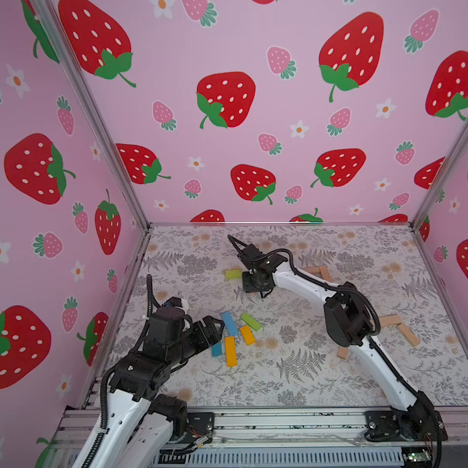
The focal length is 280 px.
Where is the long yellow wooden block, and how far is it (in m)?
(230, 342), 0.898 m
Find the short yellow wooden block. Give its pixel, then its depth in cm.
(250, 339), 90.4 cm
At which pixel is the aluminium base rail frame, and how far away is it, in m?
(270, 436), 0.739 m
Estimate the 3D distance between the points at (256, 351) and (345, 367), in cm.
27.3
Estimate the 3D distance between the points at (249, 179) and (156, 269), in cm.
49.5
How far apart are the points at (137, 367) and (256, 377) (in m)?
0.422
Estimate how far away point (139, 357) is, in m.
0.528
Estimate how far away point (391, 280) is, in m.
1.052
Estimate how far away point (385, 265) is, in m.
1.101
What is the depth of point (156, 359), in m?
0.550
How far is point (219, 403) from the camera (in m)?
0.794
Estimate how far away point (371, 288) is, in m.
1.035
